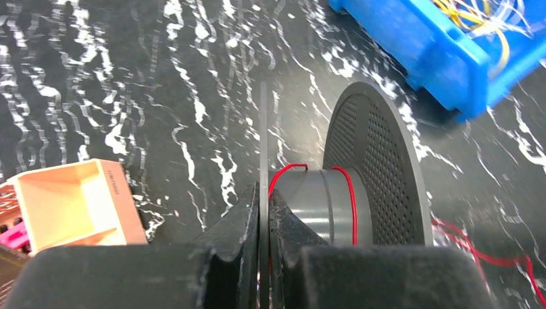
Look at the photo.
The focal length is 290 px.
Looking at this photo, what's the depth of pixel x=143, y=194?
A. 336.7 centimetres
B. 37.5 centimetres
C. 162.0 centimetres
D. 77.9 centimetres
B

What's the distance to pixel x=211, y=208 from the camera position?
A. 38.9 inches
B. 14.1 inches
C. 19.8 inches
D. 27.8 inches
B

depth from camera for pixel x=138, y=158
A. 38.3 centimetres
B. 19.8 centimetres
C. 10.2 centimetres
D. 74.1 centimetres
A

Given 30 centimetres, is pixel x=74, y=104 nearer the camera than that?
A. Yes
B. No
B

